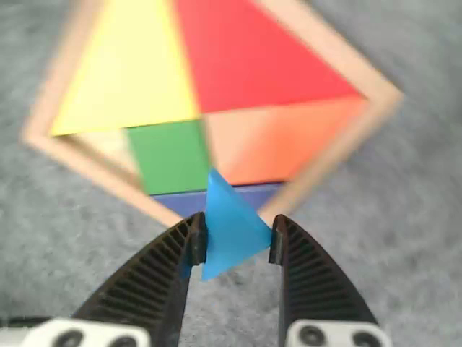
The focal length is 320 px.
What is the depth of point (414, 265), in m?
0.193
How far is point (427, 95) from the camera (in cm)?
14.7
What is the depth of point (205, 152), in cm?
15.4
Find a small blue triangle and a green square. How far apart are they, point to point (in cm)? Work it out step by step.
Small blue triangle: at (240, 234), depth ≈ 12.7 cm
Green square: at (170, 153), depth ≈ 15.4 cm
Offset in the image plane ≈ 4.7 cm
Depth offset = 15.4 − 12.7 = 2.7 cm
Total distance = √(offset in the image plane² + depth offset²) = √(4.7² + 2.7²) = 5.4 cm
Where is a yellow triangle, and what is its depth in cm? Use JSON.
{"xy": [131, 82], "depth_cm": 14.0}
